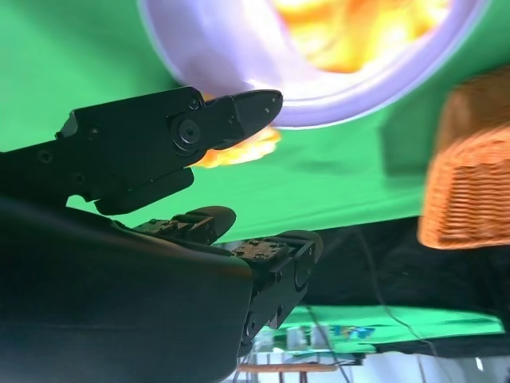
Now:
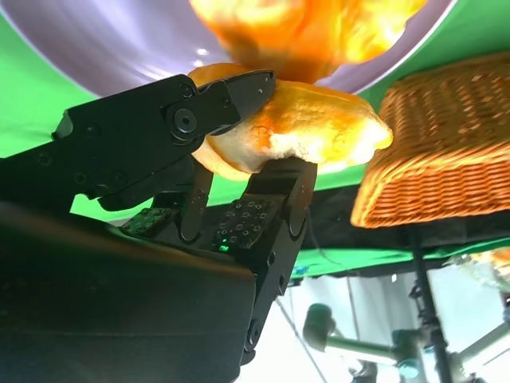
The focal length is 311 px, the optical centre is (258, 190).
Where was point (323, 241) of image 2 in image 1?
[389, 297]
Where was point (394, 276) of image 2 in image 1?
[480, 362]
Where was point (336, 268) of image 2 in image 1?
[405, 335]
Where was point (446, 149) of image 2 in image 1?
out of view
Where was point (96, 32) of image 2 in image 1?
[203, 36]
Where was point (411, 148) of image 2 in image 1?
[478, 127]
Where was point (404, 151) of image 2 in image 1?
[470, 130]
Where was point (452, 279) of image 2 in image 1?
out of view
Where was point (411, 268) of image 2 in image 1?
[501, 349]
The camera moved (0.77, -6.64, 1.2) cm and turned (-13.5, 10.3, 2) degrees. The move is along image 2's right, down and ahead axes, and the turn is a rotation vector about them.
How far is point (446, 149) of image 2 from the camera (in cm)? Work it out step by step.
In image 1: out of view, so can't triangulate
Estimated depth ≈ 18.2 cm
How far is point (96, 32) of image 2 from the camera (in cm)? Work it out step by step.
In image 1: (203, 36)
Lens distortion: small
Without the rotation = (203, 36) rotated by (13.5, -10.3, -2) degrees = (119, -79)
Shift in y = -79 - 32 = -111 px
Pixels from centre = -79 - 190 = -269 px
Depth = (focal length * move down - pixels from centre * move ahead) / shift = (311 * (-6.64) - (-269) * 1.2) / (-111) = (-2065.04 - (-322.8)) / (-111) = -1742.24 / (-111) = 15.7 cm
